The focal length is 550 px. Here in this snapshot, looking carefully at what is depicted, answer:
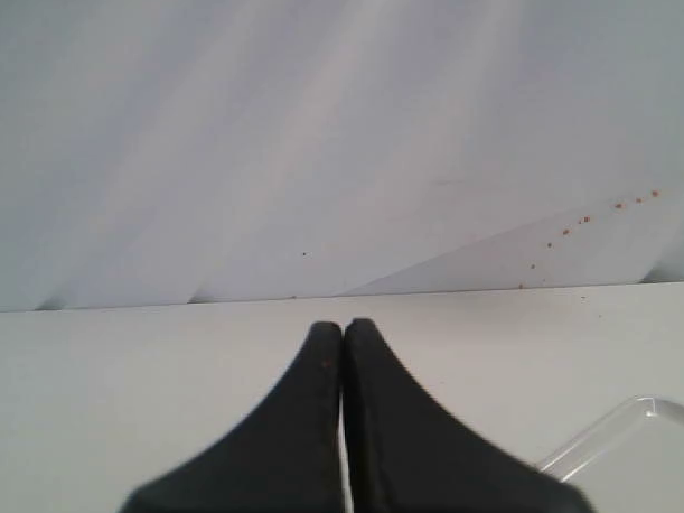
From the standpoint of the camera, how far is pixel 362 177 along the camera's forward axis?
661 millimetres

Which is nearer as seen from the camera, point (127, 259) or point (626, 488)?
point (626, 488)

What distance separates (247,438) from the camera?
2.88 inches

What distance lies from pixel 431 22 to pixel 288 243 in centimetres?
30.8

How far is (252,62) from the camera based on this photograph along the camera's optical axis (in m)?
0.601

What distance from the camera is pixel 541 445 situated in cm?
45.3

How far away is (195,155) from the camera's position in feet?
2.123

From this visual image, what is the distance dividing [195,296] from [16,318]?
0.230 meters

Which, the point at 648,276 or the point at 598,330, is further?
the point at 648,276

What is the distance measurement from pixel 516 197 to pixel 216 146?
0.368 metres

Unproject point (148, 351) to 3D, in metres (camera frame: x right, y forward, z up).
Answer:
(-0.218, 0.626, -0.106)

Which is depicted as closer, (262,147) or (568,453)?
(568,453)

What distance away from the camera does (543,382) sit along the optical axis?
1.765ft

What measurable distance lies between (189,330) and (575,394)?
0.428m

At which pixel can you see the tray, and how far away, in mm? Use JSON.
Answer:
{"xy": [630, 434], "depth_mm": 459}

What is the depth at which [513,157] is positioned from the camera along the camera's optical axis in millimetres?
654

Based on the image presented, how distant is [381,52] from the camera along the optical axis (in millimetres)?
597

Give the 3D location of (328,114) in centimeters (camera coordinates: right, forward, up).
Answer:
(-1.5, 62.7, 16.3)
